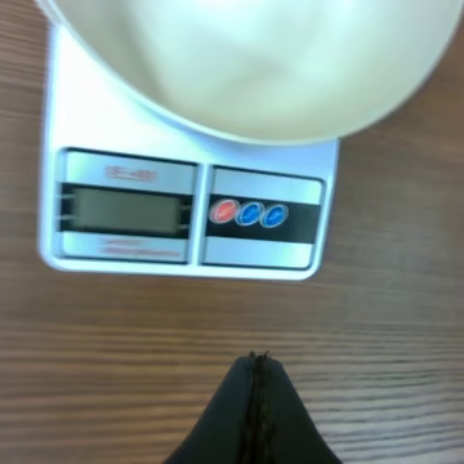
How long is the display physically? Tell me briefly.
Roughly 52 millimetres at its longest.
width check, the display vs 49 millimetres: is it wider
No
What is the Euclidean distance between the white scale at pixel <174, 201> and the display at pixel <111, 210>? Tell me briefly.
Somewhere around 32 millimetres.
